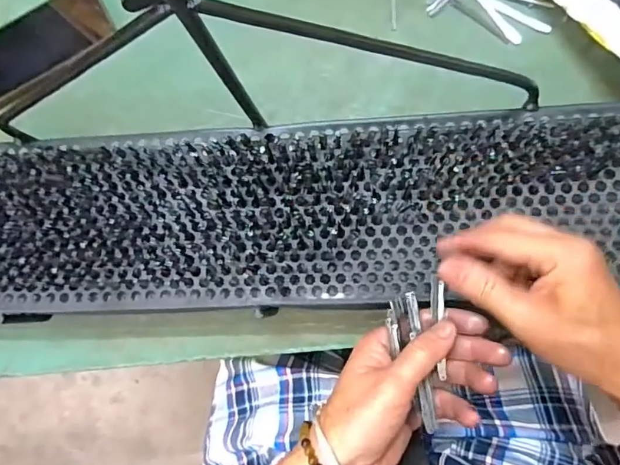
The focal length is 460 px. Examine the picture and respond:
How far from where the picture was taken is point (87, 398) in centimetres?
108.0

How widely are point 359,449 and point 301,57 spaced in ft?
1.112

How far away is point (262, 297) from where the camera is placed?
355mm

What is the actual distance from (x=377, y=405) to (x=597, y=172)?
232 millimetres

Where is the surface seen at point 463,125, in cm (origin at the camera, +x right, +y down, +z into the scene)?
(11.8, -8.2, 34.6)

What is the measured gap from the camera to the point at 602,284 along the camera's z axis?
0.245 m

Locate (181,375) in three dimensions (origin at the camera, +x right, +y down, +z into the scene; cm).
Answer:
(-29.3, 32.8, 109.0)

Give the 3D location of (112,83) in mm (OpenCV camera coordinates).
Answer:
(-204, -156, 491)

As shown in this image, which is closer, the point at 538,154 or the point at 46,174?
the point at 538,154

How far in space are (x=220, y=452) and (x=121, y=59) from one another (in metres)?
0.412

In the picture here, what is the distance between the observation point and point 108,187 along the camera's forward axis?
37.9cm

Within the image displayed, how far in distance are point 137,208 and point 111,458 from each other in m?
0.905

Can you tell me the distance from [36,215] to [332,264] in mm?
241

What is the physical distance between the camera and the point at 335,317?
407 mm

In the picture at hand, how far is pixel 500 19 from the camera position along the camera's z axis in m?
0.417

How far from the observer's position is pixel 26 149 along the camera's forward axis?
400 millimetres

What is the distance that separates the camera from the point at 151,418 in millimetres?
1071

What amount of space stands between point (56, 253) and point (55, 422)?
3.044 ft

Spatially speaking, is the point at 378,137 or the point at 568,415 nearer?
the point at 378,137

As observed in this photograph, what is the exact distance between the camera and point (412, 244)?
0.347 m

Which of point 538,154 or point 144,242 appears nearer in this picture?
point 538,154

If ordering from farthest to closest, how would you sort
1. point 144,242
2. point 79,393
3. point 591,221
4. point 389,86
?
1. point 79,393
2. point 389,86
3. point 144,242
4. point 591,221

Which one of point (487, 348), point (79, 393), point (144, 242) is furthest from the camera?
point (79, 393)
